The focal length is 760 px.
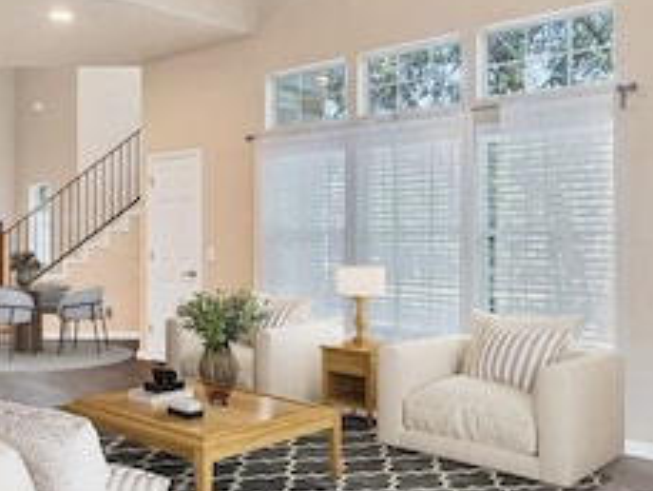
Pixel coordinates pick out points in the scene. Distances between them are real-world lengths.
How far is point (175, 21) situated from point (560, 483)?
4.52m

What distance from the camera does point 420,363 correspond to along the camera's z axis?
468 centimetres

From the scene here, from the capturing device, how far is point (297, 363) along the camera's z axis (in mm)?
5487

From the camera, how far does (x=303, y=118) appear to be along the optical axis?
6.63 meters

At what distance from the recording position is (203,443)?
3.31 meters

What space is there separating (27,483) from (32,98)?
10698mm

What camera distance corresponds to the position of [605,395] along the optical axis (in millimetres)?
4363

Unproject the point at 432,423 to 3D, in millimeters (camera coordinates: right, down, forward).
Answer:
(580, 1024, 4423)

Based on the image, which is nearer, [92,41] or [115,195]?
[92,41]

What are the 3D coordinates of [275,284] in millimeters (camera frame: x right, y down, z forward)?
(-488, 345, 6731)

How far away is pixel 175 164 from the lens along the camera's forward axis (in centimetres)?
754

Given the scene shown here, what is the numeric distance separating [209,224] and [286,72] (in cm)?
163

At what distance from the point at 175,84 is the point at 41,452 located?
19.6 feet

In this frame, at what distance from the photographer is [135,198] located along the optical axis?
32.9ft

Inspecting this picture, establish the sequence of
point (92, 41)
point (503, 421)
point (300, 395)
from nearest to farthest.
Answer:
point (503, 421) < point (300, 395) < point (92, 41)

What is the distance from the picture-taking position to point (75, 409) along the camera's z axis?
399 centimetres

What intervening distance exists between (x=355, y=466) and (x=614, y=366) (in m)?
1.57

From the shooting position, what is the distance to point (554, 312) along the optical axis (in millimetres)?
5085

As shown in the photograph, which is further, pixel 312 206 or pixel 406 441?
pixel 312 206

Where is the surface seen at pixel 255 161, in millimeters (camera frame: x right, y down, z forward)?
(-678, -757, 6859)

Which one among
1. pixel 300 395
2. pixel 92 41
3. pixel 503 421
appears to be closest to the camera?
pixel 503 421

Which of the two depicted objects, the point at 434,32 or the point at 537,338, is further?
the point at 434,32

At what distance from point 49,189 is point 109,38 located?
518 cm
